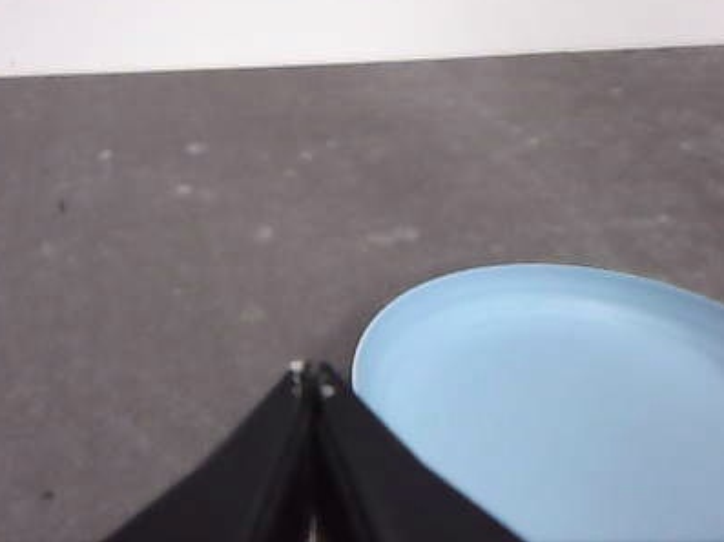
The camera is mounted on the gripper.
Are the camera and the point at <95, 121> separated by more than 42 in? Format: JSON
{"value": false}
So how far away from us is the point at <498, 411> in this picture? Answer in inches. Format: JSON
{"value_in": 14.0}
I'm checking: the point at <301, 466> further than 10 in from the camera? Format: JSON
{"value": false}
Find the distance between the point at <301, 466> and the point at <175, 409>. Answer in inches. Format: JSON
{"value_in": 9.7}
At what distance from the camera does the point at <175, 409> appear? Answer in inches. Format: JSON
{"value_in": 13.6}
How far from the point at <650, 130> is the point at <95, 121>? Answer in inches. Format: JSON
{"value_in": 17.3}
closer to camera: the point at <451, 519> or the point at <650, 130>? Format: JSON
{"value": "point at <451, 519>"}
Is it more than 10 in from the camera to the point at <279, 323>? Format: JSON
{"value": true}
